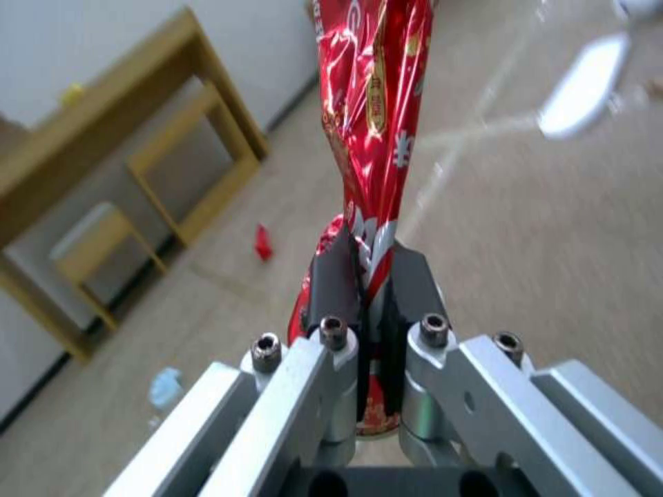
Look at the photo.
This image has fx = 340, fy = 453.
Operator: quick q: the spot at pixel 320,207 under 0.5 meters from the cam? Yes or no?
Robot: No.
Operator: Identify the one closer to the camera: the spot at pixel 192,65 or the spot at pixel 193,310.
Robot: spot at pixel 193,310
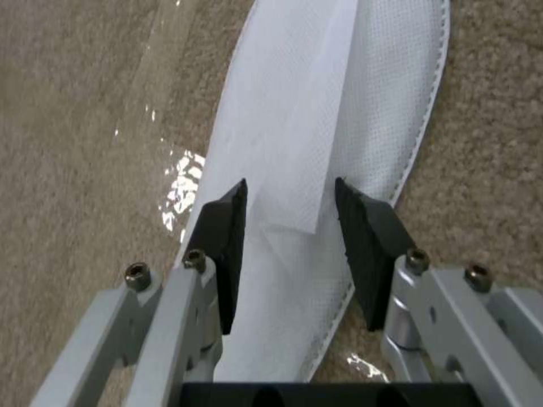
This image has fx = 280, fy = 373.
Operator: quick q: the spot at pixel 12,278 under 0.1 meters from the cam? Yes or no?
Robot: No.
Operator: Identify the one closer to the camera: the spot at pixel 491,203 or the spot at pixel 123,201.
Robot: spot at pixel 491,203
